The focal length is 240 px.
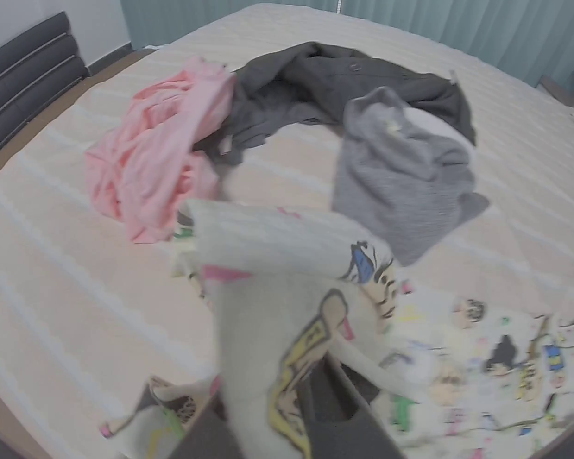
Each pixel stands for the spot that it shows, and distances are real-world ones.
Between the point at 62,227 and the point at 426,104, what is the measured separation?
1.681ft

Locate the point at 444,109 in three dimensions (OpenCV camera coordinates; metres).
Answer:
(0.223, -0.164, 0.276)

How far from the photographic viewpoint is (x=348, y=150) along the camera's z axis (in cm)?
24.4

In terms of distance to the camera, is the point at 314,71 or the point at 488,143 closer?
the point at 314,71

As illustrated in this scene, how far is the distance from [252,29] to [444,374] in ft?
2.98

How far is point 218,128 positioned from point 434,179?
9.52 inches

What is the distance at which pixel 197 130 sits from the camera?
0.20m

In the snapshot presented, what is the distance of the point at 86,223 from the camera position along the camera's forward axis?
24.4 centimetres

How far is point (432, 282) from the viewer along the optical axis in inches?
9.45

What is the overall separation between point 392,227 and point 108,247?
0.969 ft

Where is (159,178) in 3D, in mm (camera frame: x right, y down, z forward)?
(-113, -44, 193)

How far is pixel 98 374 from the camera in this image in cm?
16.8

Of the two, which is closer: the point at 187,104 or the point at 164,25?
the point at 187,104

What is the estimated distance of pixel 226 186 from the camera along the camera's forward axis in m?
0.29

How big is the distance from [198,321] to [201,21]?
181.4 cm

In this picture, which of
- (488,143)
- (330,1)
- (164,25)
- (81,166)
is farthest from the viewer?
(164,25)

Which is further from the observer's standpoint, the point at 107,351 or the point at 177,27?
the point at 177,27

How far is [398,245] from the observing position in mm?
215

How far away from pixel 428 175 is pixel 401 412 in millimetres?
222

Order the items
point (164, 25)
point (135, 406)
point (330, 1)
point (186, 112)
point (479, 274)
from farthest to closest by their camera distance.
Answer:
point (164, 25) > point (330, 1) > point (479, 274) > point (186, 112) > point (135, 406)

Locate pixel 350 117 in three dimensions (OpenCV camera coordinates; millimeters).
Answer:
(74, -126, 251)

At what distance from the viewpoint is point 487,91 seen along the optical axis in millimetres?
525

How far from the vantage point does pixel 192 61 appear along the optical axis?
0.937 feet
